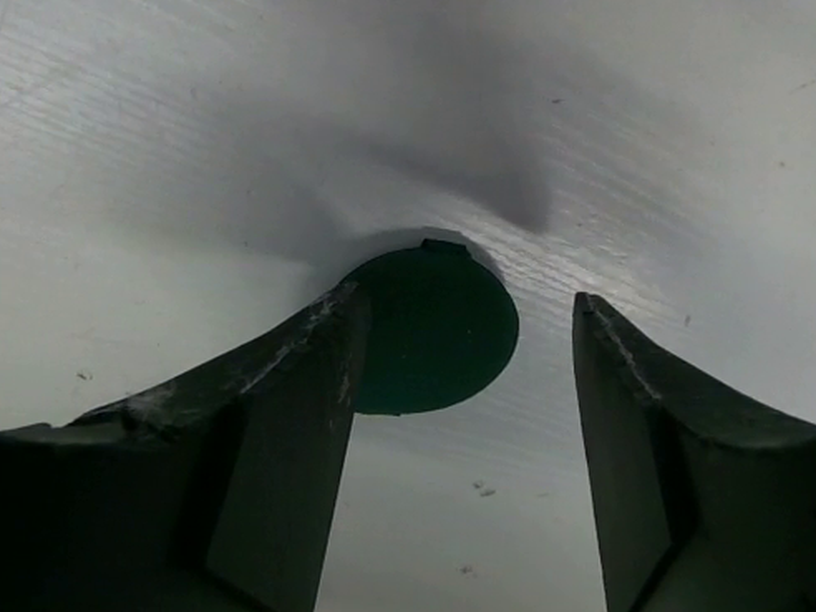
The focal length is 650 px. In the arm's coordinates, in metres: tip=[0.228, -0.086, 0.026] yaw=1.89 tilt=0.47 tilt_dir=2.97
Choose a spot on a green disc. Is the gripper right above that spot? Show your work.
Green disc: at (443, 339)
Going straight down, the gripper lands at: (457, 276)
Gap right in the image ≈ -0.004 m
Gap up in the image ≈ -0.018 m
Image right, in the arm's axes = (cos(yaw), sin(yaw)) = (cos(1.89), sin(1.89)) = (-0.314, 0.949)
Image up, in the arm's axes = (-sin(yaw), cos(yaw)) = (-0.949, -0.314)
Move = gap right × image right + gap up × image up = -0.004 × (-0.314, 0.949) + (-0.018) × (-0.949, -0.314) = (0.018, 0.002) m
Target = tip + move = (0.228, -0.086) + (0.018, 0.002) = (0.246, -0.084) m
Length of the move = √(0.018² + 0.002²) = 0.018 m
Lined up (within 0.02 m)? 0.018 < 0.02, so yes
